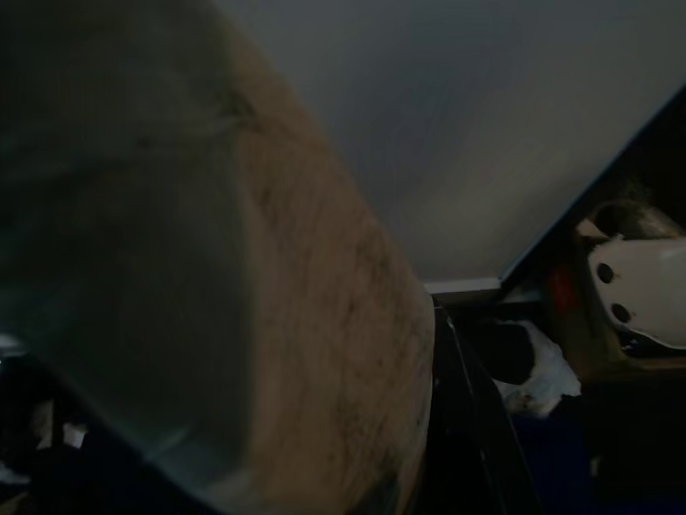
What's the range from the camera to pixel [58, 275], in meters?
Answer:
0.064 m or so.
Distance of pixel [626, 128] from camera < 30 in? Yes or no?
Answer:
Yes.
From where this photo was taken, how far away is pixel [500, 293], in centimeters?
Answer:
76.3 cm or so.
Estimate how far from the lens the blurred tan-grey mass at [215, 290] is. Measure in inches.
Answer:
It's about 2.9 in away.
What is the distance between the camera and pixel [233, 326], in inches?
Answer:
Around 2.9 in.
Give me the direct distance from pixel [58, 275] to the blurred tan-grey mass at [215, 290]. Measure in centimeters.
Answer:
Looks like 2.3 cm.
